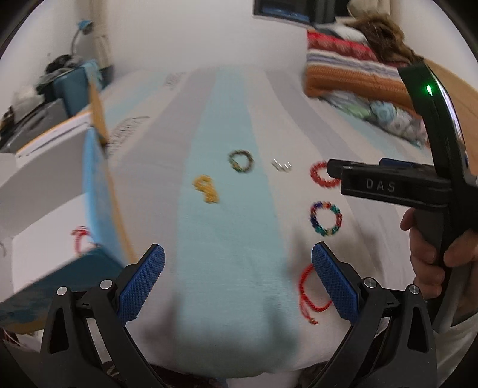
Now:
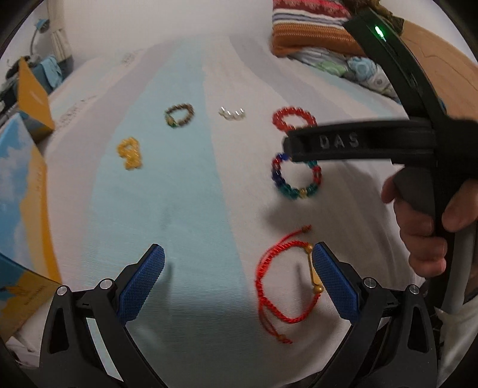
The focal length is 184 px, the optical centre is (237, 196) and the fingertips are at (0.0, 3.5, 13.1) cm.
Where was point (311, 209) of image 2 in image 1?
[333, 244]
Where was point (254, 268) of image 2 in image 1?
[298, 277]
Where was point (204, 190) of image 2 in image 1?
[268, 226]
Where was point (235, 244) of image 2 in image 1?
[287, 262]
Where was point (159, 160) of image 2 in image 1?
[232, 199]
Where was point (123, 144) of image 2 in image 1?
[198, 179]
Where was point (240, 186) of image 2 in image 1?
[290, 225]
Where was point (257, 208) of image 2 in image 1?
[301, 241]
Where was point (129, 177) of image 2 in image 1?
[210, 209]
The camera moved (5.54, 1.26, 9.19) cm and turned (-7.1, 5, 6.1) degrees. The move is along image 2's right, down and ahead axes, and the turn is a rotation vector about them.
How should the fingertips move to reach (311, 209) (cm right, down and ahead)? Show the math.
Match in image 1: (333, 244)
Lens distortion: too large to triangulate
Estimated depth ≈ 17.2 cm
Right of the camera ≈ 7.3 cm
Down from the camera ≈ 1.4 cm
From the fingertips = (right, down, depth) − fingertips = (7.3, 1.4, 17.2) − (0.0, 3.5, 13.1) = (7.3, -2.1, 4.1) cm
If I closed now, would that point be between the fingertips? no
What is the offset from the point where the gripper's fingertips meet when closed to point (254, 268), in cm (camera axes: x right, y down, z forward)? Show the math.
Match in image 1: (298, 277)
Lens distortion: too large to triangulate
Estimated depth ≈ 13.7 cm
Right of the camera ≈ 1.3 cm
Down from the camera ≈ 5.7 cm
From the fingertips = (right, down, depth) − fingertips = (1.3, 5.7, 13.7) − (0.0, 3.5, 13.1) = (1.3, 2.2, 0.6) cm
If I closed now, would that point be between the fingertips? no
